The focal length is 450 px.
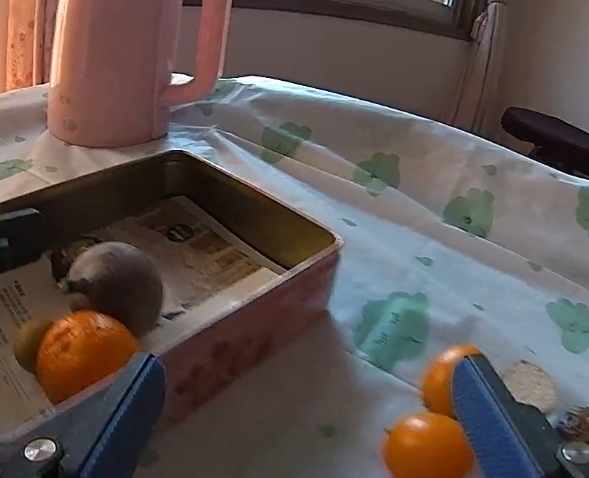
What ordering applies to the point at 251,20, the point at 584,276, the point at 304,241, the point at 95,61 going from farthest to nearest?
the point at 251,20 > the point at 95,61 > the point at 584,276 > the point at 304,241

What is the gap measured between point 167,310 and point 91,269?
5.9 cm

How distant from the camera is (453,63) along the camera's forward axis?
2.062 meters

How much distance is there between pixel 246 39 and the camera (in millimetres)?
1294

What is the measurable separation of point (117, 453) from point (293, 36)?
1514 mm

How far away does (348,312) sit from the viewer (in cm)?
25.7

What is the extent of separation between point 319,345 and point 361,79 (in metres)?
1.663

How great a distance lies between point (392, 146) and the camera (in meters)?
0.411

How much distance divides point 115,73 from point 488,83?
2.171 metres

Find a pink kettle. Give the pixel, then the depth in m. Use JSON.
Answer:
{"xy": [133, 44], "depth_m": 0.375}

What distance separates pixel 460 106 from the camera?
218.6 centimetres

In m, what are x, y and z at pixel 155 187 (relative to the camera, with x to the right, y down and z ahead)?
(-0.099, -0.036, 0.307)

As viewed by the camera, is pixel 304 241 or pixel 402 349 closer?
pixel 402 349

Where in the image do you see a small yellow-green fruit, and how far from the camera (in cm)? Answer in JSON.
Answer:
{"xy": [29, 342], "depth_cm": 16.9}

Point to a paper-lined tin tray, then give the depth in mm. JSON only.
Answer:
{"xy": [256, 320], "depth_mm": 193}

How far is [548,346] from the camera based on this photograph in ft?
0.827

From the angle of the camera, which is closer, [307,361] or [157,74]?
[307,361]

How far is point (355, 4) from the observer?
149.4 centimetres

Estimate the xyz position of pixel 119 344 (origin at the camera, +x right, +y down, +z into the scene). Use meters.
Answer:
(-0.068, 0.041, 0.162)

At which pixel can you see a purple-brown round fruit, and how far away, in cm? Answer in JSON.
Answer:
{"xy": [119, 277], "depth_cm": 18.7}

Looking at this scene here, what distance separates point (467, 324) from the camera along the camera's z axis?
0.253 m
